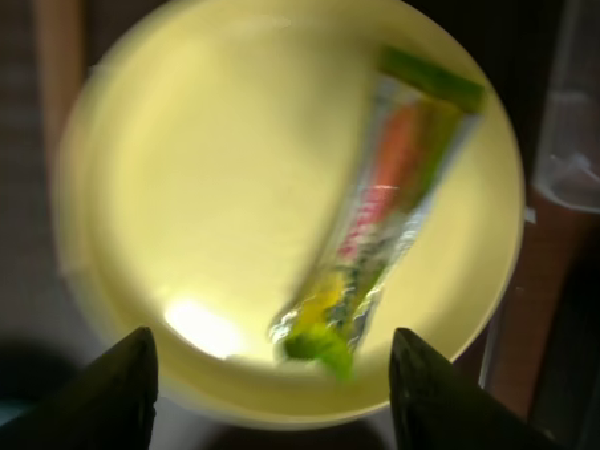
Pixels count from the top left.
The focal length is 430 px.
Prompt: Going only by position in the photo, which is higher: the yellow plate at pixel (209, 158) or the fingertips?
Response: The yellow plate at pixel (209, 158) is higher in the photo.

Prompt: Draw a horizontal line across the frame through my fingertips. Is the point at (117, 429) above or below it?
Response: The point at (117, 429) appears below the fingertips in the frame.

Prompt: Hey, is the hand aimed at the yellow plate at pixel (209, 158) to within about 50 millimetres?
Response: Yep.

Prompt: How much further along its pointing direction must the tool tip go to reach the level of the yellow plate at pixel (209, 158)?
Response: The yellow plate at pixel (209, 158) is 4 inches ahead.

